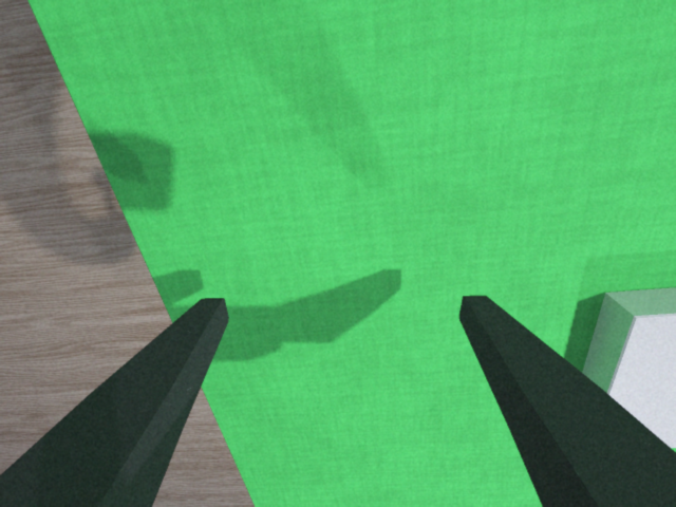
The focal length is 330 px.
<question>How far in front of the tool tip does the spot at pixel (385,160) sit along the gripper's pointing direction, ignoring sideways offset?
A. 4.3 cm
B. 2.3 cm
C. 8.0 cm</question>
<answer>A</answer>
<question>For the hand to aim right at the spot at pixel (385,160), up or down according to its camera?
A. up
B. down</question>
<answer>A</answer>
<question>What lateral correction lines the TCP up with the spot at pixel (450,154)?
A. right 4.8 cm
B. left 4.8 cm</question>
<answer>A</answer>
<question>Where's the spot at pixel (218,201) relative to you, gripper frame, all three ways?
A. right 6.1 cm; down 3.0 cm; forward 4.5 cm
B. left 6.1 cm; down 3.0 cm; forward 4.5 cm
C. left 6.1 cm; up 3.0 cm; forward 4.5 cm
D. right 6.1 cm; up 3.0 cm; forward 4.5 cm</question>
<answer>C</answer>
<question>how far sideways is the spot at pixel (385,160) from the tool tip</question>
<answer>right 1.9 cm</answer>
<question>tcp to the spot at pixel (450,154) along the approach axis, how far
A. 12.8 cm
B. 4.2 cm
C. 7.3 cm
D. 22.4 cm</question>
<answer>B</answer>
